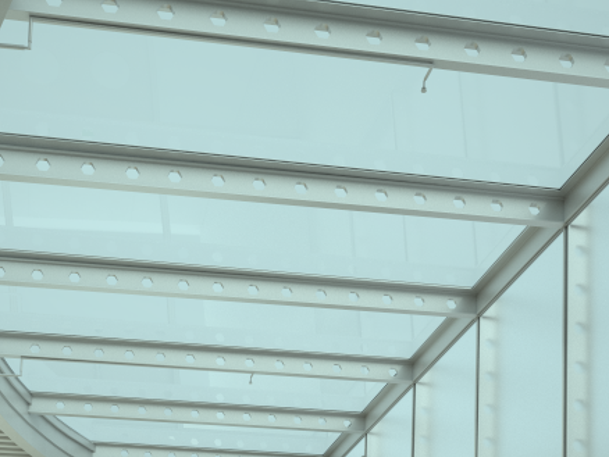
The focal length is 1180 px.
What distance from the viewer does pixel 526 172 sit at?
936cm

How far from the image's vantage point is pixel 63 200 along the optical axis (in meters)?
9.48

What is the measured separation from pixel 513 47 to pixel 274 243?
9.64ft

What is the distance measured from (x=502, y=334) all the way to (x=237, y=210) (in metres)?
2.49

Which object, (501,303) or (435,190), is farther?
(501,303)

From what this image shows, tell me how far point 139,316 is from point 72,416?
2.46 meters

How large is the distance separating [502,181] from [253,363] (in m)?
3.75

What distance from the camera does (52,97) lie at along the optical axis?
830 centimetres

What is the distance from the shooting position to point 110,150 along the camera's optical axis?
887cm

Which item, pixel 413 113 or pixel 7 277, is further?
pixel 7 277

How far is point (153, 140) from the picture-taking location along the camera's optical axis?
8.80 meters

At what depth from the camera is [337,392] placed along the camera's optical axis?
13.4 meters

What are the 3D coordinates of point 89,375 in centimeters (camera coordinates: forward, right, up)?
(1278, -226, -145)

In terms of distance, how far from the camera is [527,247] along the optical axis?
10.2 meters

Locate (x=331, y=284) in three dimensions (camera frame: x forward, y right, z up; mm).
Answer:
(10840, 237, -459)

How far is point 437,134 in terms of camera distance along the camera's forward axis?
886 cm

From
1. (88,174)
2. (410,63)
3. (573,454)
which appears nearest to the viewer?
(410,63)

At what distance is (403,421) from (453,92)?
5026mm

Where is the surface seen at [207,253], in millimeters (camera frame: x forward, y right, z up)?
(10327, -792, -195)

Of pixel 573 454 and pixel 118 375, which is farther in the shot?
pixel 118 375

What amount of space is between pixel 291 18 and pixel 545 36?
5.04 feet

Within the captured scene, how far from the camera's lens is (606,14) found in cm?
782

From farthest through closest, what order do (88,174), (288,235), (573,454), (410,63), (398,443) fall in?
(398,443) > (288,235) > (88,174) > (573,454) > (410,63)
